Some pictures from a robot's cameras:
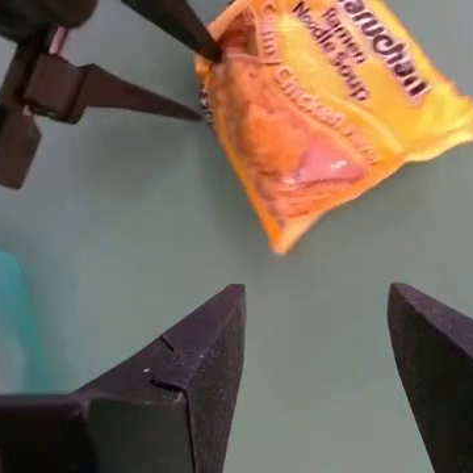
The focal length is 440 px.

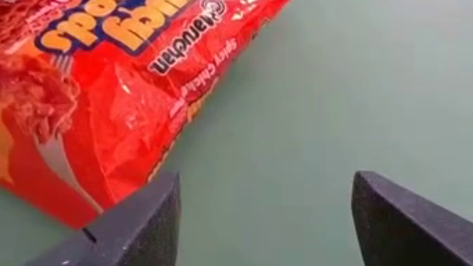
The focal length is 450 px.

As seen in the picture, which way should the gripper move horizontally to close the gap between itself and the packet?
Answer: Left.
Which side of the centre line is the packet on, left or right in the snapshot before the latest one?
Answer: Right.
